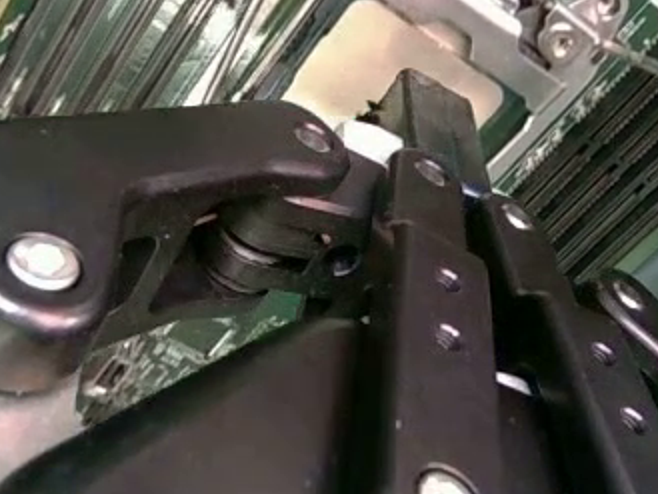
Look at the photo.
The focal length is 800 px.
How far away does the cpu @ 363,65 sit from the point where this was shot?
roughly 17.4 centimetres

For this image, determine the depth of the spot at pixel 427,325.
roughly 8.3 centimetres

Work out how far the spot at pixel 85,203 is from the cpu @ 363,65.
roughly 10.6 centimetres

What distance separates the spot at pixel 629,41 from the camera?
roughly 17.9 centimetres

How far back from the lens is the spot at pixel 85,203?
roughly 8.0 centimetres

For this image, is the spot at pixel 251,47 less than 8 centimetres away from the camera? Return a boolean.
false

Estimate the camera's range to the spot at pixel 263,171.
roughly 10.2 centimetres

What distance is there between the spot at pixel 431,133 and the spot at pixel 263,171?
roughly 4.8 centimetres

